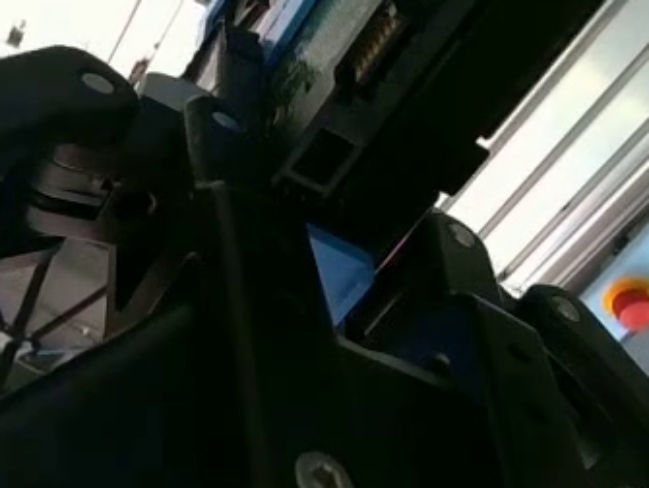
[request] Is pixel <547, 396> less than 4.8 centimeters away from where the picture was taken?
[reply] no
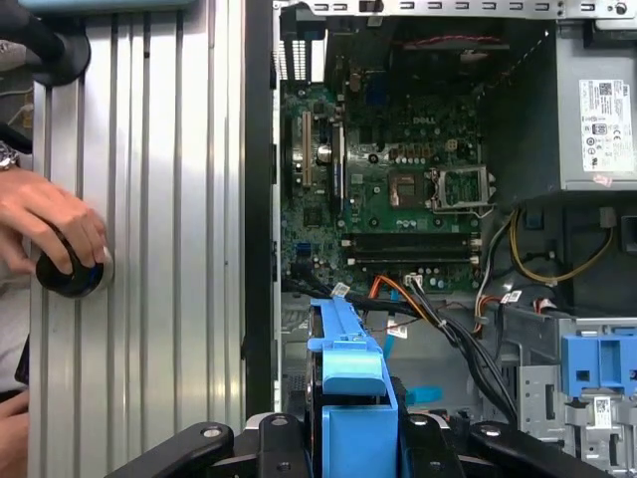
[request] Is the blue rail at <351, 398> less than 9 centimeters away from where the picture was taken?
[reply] no
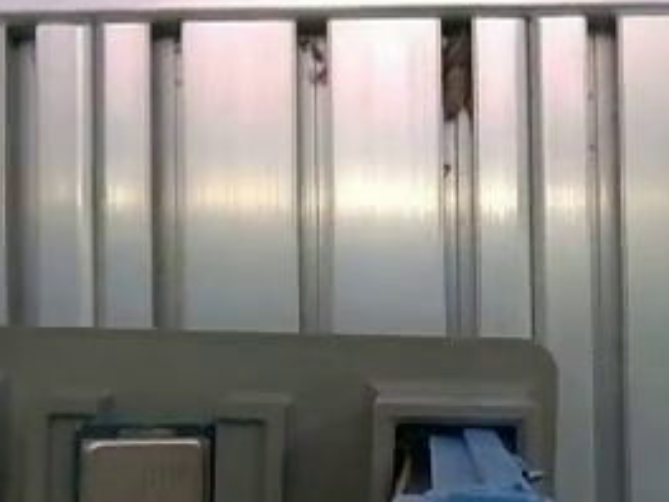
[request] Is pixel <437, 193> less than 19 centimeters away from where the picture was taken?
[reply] no
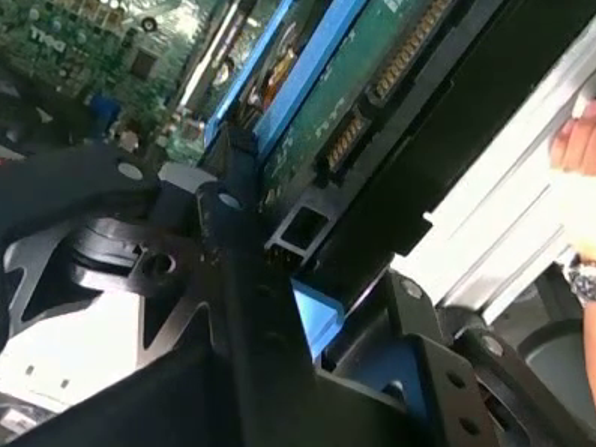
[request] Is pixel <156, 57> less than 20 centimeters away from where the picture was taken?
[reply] no
